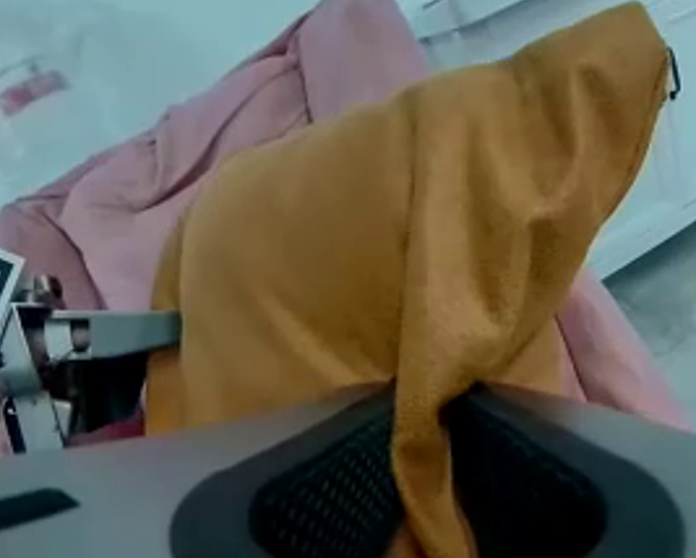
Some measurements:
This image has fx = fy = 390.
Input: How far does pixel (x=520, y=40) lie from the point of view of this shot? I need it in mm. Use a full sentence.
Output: Measured from the camera, pixel (x=520, y=40) is 485 millimeters away.
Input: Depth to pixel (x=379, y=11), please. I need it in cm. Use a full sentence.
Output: Pixel (x=379, y=11) has a depth from the camera of 32.0 centimeters.
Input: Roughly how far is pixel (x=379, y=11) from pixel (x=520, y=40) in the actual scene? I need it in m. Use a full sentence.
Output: The vector from pixel (x=379, y=11) to pixel (x=520, y=40) has a length of 0.305 meters.
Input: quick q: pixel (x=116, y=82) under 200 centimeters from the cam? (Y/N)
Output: Y
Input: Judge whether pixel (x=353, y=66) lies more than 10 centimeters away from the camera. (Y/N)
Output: Y
